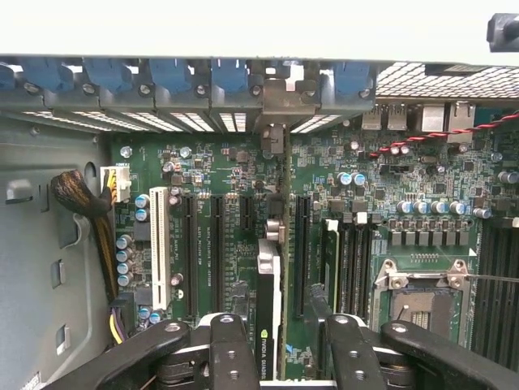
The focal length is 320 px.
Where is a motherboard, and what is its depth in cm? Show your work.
Pixel: (383, 229)
Endpoints: (120, 261), (481, 241)
Span in the image = sqrt((481 - 120)**2 + (261 - 241)**2) = 362 px
Real span ~ 27.1 cm
Distance = focal length * real span / span in the image = 320 * 27.1 / 362 = 24.0 cm
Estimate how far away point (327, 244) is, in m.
0.226
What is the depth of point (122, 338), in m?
0.201
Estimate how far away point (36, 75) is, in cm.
10.4
